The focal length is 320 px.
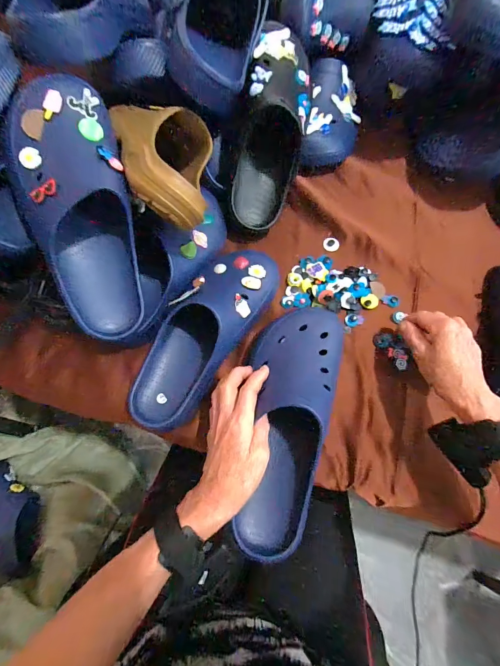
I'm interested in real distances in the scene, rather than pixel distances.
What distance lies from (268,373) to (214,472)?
0.400 feet

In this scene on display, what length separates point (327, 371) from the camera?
374mm

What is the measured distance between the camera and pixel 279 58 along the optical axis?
0.444 m

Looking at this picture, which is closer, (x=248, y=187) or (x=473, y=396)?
(x=473, y=396)

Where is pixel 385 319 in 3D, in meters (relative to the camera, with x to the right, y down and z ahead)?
(0.199, -0.020, 0.468)

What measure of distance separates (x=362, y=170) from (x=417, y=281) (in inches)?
9.63

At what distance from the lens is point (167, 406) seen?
16.37 inches

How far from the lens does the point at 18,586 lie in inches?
25.40

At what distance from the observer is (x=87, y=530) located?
696 millimetres

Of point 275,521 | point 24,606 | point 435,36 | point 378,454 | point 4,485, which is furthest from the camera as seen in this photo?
point 4,485

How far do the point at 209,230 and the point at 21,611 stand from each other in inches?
32.55

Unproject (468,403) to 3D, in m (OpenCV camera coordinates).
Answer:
(0.220, 0.071, 0.321)

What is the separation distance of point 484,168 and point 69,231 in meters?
0.611

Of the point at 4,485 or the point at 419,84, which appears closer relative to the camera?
the point at 419,84

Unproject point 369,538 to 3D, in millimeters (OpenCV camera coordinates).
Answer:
(330, 569, 882)

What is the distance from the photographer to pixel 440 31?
1.487 feet

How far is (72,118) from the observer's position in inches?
13.48

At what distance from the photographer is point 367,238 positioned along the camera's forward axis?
51.9 centimetres

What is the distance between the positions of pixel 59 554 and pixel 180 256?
72.1cm

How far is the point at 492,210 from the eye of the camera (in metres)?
0.538

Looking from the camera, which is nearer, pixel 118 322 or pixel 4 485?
pixel 118 322

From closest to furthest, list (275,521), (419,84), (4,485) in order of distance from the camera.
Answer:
(275,521), (419,84), (4,485)

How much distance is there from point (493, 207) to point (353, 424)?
449 mm
